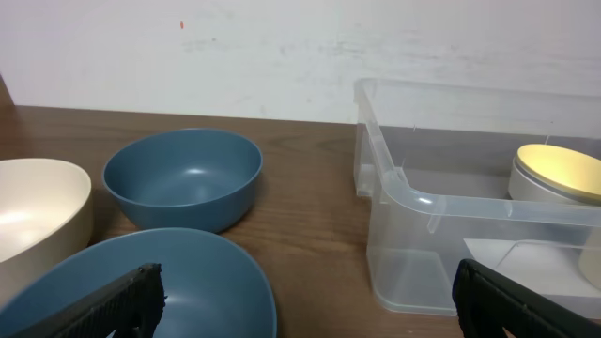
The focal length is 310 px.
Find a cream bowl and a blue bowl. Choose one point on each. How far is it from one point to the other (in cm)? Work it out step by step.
Cream bowl: at (44, 184), depth ~ 32.2 cm
Blue bowl: at (180, 176), depth ~ 40.4 cm
Offset in the image plane ~ 11.4 cm
Depth offset = 40.4 - 32.2 = 8.2 cm
Distance = sqrt(offset in the image plane**2 + depth offset**2) = sqrt(11.4**2 + 8.2**2) = 14.0 cm
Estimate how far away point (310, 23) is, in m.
0.520
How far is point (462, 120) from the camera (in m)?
0.429
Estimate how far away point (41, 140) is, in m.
0.491
